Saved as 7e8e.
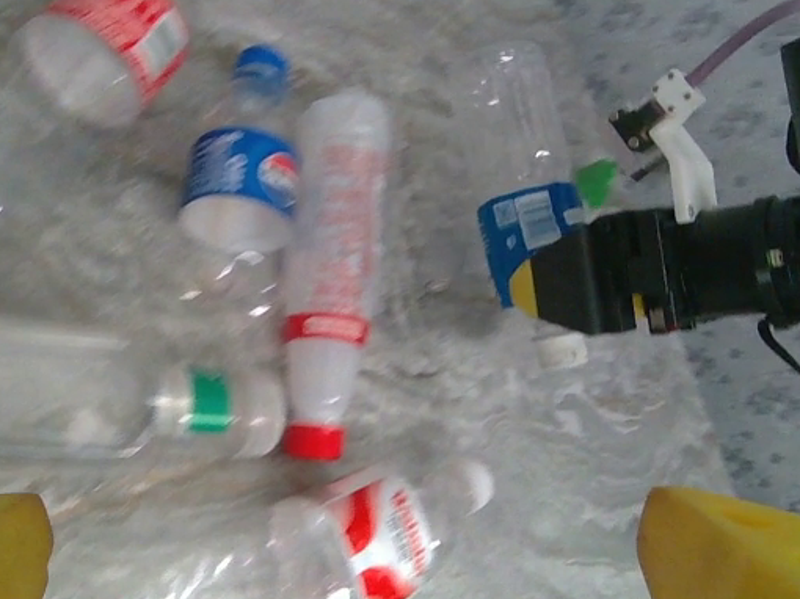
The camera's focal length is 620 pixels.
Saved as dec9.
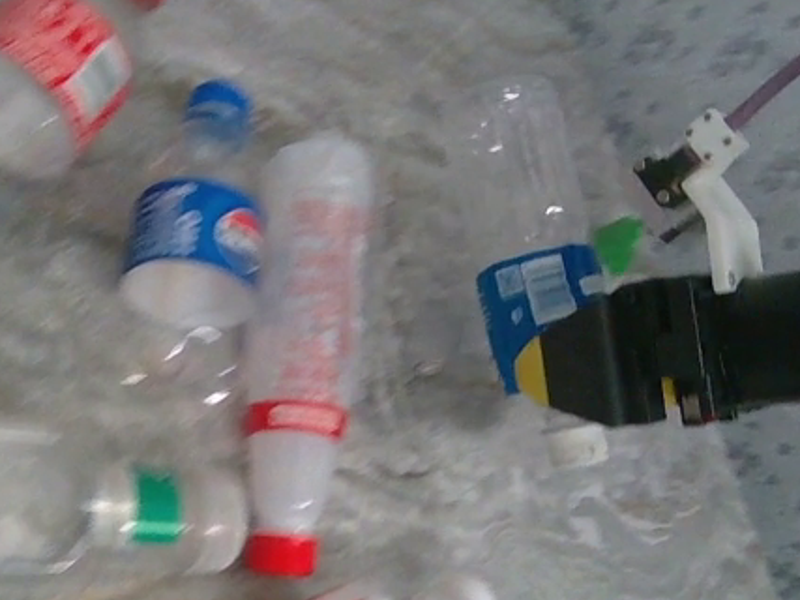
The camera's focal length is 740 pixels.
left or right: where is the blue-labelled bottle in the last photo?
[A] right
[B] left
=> [B] left
